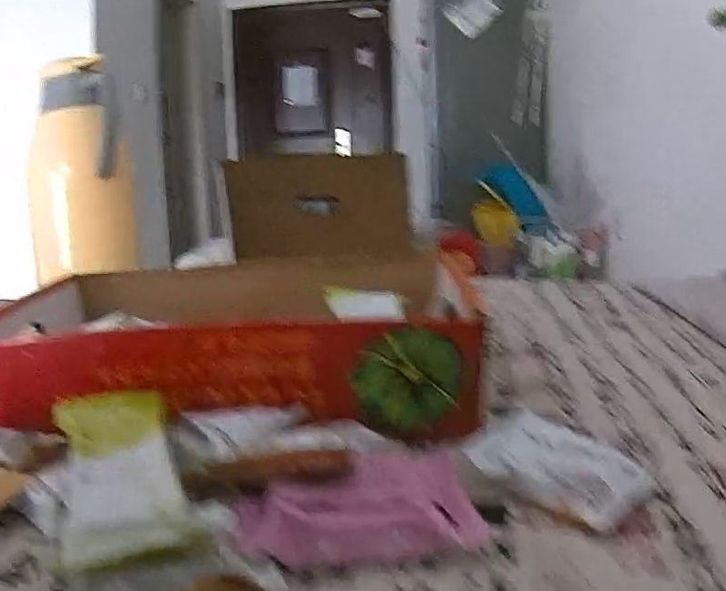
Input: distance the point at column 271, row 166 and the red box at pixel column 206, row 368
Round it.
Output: I'd say 1.1m.
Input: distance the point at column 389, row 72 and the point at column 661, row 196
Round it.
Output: I'd say 3.5m.
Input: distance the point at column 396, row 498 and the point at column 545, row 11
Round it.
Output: I'd say 3.2m.
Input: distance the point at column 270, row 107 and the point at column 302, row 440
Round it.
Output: I'd say 5.0m.
